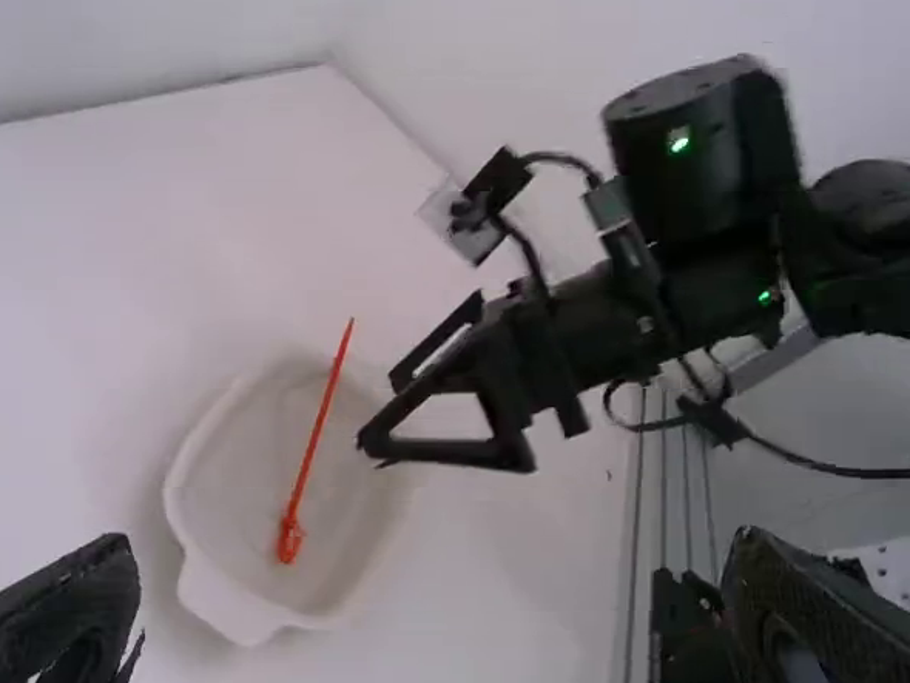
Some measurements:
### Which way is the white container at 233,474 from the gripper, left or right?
left

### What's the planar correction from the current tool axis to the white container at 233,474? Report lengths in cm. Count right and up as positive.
(-13.2, -18.2)

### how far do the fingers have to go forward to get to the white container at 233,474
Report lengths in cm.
25.4

